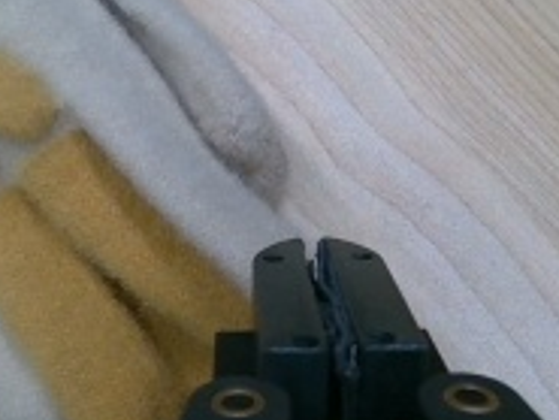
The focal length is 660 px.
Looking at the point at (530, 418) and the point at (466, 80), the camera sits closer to the point at (530, 418).
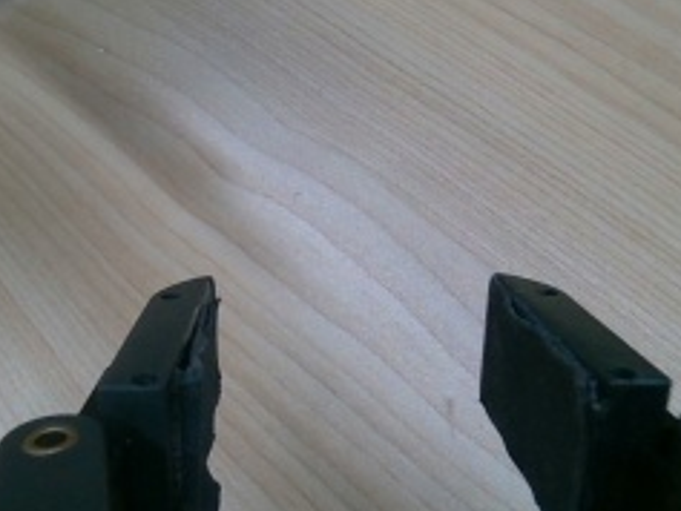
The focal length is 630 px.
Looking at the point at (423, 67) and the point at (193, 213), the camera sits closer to the point at (193, 213).
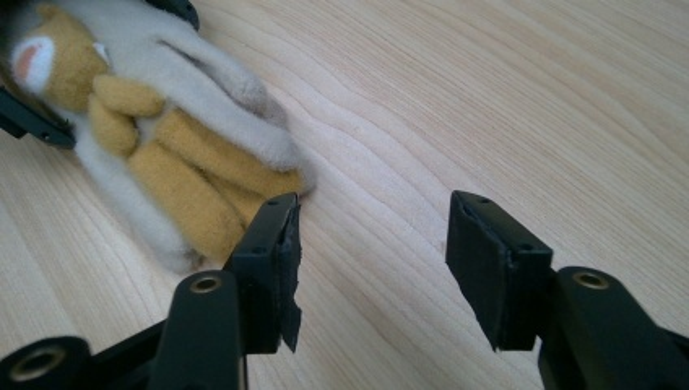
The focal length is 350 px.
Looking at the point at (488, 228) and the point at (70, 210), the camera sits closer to the point at (488, 228).
